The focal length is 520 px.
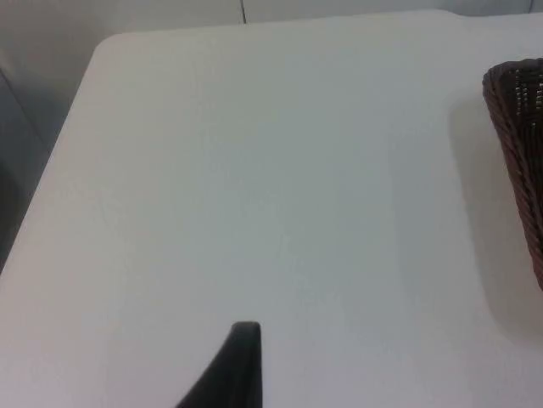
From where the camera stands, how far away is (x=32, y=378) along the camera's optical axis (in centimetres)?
39.8

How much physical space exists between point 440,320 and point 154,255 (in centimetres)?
25.0

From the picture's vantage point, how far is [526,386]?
0.37m

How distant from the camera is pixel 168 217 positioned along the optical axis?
19.79 inches

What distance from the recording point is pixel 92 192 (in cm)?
53.4

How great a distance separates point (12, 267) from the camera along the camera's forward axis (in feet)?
1.55

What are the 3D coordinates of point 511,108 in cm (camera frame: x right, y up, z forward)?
(22.7, 10.1, 50.4)

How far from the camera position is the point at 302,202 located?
1.649 ft

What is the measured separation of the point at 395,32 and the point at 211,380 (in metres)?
0.66

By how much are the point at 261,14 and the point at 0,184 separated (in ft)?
1.62

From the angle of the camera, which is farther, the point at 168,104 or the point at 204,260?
the point at 168,104

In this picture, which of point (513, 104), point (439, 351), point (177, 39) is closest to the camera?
point (439, 351)

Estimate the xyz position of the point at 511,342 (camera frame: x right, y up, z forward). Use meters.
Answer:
(0.176, -0.096, 0.391)

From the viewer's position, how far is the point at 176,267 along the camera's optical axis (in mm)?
461

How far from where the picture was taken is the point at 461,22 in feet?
2.29

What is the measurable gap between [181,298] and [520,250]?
0.29 metres

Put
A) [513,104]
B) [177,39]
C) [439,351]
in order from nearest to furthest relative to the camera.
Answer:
[439,351] < [513,104] < [177,39]

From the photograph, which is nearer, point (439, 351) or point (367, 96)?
point (439, 351)

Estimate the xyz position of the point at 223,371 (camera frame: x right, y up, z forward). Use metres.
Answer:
(-0.012, -0.038, 0.125)

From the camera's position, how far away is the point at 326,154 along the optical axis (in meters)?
0.55

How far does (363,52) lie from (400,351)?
41.5cm

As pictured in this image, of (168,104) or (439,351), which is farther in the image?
(168,104)

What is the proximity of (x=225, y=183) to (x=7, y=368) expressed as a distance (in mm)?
249
